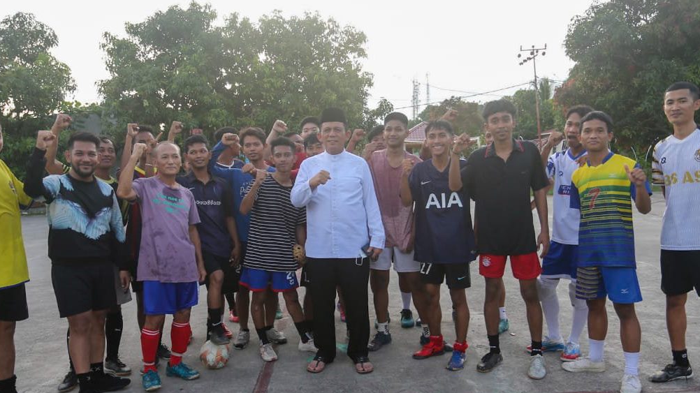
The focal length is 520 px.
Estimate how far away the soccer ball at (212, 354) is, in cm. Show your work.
Edge pixels: (199, 354), (229, 354)
Actual span: about 23.7 cm
Span in the image = 229 - 199 = 30 px
Distance from the camera = focal length * actual span / span in the image = 520 * 23.7 / 30 = 410.8 cm
